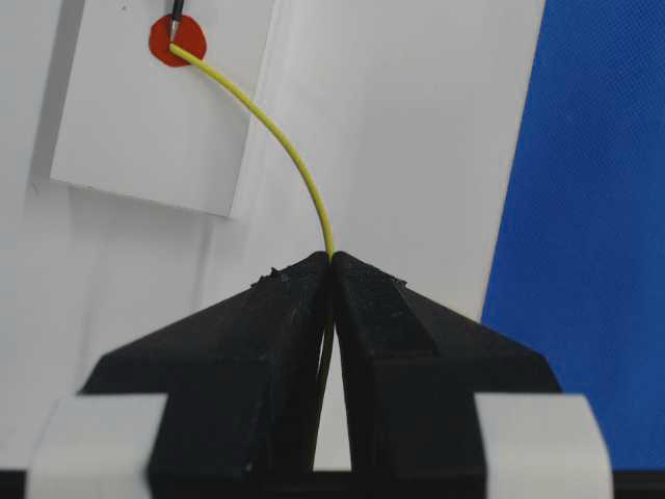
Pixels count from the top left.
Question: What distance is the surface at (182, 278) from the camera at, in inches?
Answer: 8.6 inches

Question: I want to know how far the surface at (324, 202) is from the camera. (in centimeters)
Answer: 22.1 centimeters

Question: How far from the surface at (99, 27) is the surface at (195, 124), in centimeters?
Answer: 4.0 centimeters

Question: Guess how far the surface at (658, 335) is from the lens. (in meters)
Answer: 0.237 meters

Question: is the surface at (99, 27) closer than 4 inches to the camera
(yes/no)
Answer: no

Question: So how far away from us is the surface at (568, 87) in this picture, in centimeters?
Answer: 23.0 centimeters

